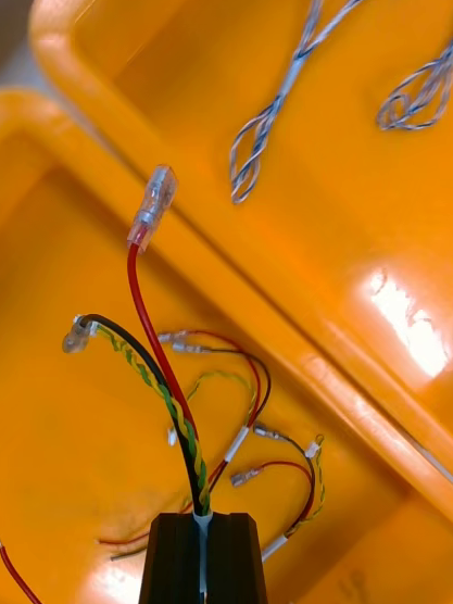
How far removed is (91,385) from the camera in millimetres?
238

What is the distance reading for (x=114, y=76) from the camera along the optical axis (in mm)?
212

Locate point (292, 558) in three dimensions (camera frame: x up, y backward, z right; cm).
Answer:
(-17.2, -28.0, 4.4)

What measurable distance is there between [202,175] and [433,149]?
0.428ft

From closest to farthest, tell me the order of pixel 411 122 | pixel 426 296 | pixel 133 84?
1. pixel 133 84
2. pixel 411 122
3. pixel 426 296

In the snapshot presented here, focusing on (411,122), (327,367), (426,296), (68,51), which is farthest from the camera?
(426,296)

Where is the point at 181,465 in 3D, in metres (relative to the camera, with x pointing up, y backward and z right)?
(-0.099, -0.255, -0.027)

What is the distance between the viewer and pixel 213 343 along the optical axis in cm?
24.4

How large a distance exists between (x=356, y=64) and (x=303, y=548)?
29.3cm

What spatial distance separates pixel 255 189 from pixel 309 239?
41 mm

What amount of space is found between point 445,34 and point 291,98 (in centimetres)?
8.9

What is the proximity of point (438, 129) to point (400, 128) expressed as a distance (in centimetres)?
2.3

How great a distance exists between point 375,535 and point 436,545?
0.040 meters

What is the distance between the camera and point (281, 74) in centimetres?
22.7

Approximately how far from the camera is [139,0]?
0.181 m

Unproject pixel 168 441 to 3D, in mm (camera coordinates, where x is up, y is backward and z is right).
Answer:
(-82, -247, -34)

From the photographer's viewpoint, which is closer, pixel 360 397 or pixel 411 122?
pixel 360 397

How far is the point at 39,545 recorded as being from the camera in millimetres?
250

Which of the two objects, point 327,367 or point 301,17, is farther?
point 301,17

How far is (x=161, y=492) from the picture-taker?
0.841 ft

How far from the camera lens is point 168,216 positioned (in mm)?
168

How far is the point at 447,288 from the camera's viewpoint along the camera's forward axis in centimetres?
26.3
